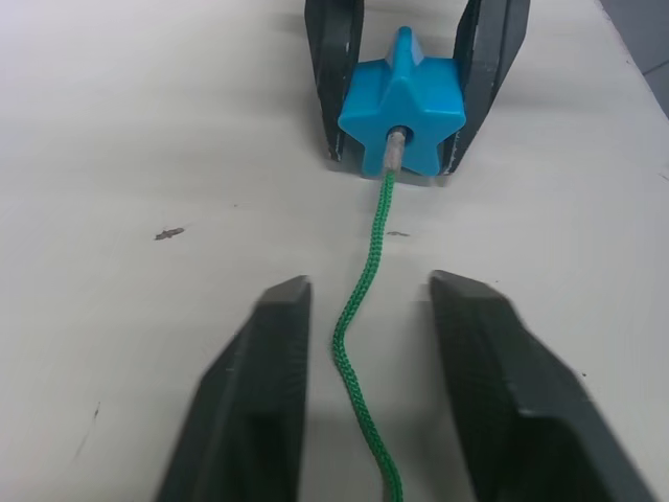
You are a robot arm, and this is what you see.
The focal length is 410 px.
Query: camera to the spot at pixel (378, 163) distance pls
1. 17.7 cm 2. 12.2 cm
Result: 2
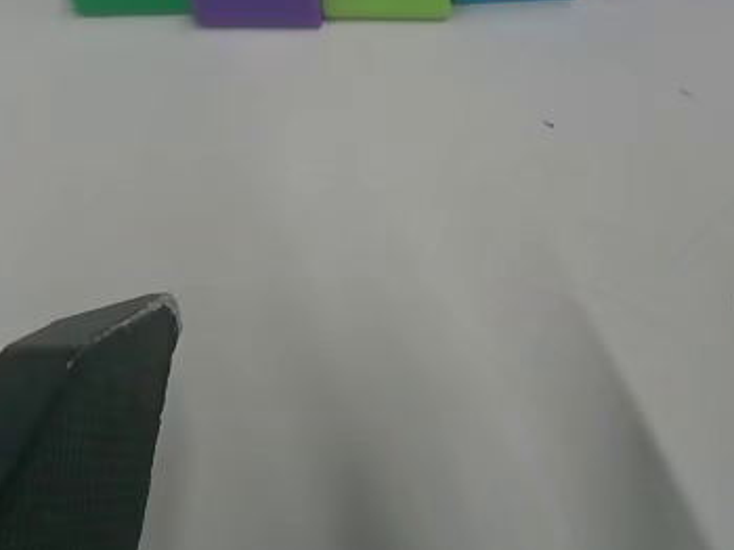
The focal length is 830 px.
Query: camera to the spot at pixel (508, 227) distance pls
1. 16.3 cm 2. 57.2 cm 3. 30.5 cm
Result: 1
